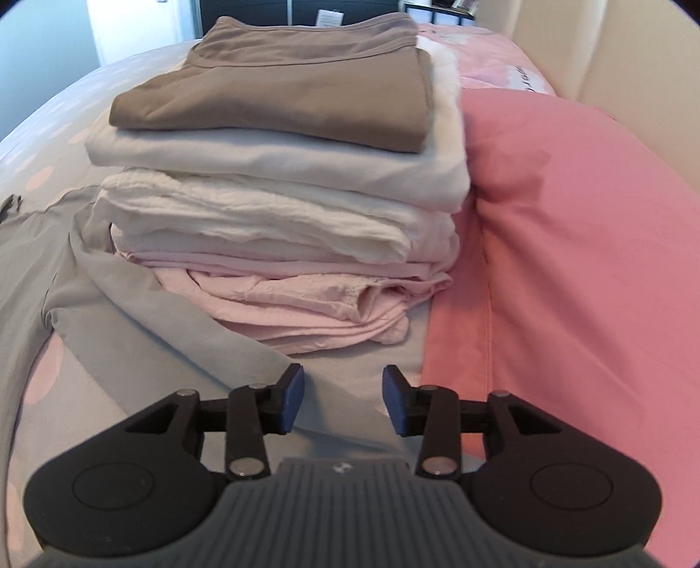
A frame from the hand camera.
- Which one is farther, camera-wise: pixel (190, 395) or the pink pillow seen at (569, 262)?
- the pink pillow seen at (569, 262)
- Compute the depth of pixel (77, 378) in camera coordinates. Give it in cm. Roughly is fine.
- 18 cm
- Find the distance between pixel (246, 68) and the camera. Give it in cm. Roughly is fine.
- 17 cm
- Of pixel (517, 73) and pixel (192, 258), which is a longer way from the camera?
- pixel (517, 73)
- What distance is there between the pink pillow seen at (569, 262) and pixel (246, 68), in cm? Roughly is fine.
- 23 cm
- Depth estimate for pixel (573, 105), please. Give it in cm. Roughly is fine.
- 27 cm
